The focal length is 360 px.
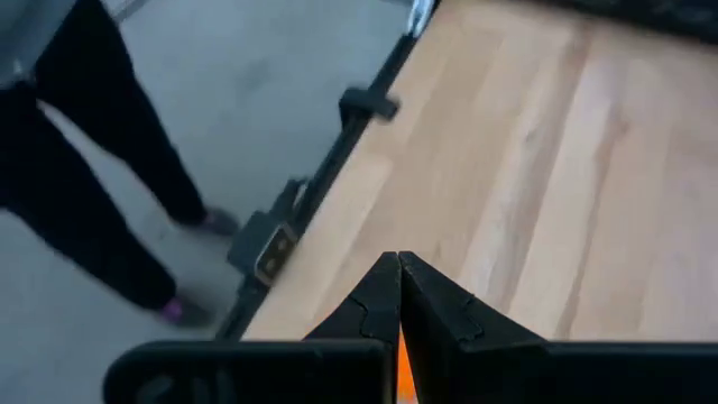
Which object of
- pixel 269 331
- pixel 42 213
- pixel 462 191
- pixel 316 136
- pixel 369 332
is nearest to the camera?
pixel 369 332

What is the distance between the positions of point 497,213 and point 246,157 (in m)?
1.15

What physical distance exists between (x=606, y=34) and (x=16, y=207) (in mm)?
906

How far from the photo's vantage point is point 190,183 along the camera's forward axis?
1041 mm

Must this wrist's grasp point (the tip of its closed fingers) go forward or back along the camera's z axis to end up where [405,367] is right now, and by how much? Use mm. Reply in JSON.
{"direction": "forward", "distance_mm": 137}

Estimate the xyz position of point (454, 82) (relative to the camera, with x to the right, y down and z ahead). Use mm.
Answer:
(103, -132, 393)

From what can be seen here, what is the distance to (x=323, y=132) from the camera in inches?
53.32

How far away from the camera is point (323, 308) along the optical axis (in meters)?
0.29

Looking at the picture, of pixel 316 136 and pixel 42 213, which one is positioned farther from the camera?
pixel 316 136

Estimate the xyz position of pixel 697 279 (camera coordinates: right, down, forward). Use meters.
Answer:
(0.276, 0.063, 0.294)

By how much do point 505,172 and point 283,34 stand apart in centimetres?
153.4

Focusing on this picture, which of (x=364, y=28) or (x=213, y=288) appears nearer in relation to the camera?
(x=213, y=288)

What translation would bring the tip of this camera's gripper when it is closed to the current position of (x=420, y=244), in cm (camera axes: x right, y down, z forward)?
(4.1, 1.7, 20.6)

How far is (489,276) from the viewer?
30.1 cm

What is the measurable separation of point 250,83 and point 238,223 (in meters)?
0.62

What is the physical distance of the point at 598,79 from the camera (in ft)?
1.27

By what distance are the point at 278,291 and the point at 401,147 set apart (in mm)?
177

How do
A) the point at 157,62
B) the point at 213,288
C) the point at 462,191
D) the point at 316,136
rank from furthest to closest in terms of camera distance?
the point at 157,62 > the point at 316,136 > the point at 213,288 > the point at 462,191

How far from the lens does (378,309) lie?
0.07 meters

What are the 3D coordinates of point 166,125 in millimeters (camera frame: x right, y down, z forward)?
(-757, -305, 1402)

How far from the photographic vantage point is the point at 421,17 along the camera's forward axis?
42.6cm

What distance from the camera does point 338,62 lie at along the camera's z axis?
1514mm

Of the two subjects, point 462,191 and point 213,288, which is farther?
point 213,288

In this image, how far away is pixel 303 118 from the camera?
1391mm

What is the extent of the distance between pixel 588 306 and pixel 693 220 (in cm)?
13.4

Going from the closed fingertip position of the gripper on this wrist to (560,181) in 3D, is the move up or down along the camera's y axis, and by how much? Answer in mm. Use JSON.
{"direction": "up", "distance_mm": 39}

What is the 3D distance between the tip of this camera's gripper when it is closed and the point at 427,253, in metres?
0.21
